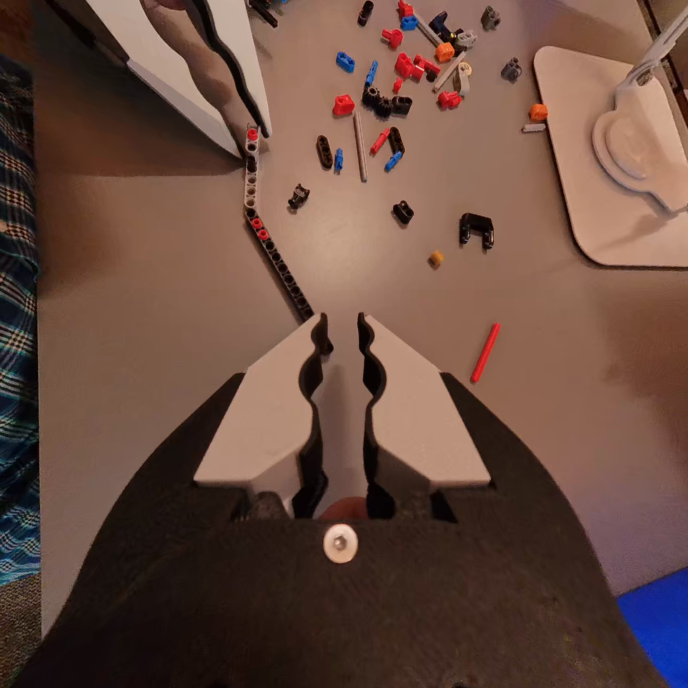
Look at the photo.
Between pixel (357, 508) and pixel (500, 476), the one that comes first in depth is pixel (500, 476).
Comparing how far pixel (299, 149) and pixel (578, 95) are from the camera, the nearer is pixel (299, 149).
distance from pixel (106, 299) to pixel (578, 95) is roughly 43.1 centimetres
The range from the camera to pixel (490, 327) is 21.2 centimetres.
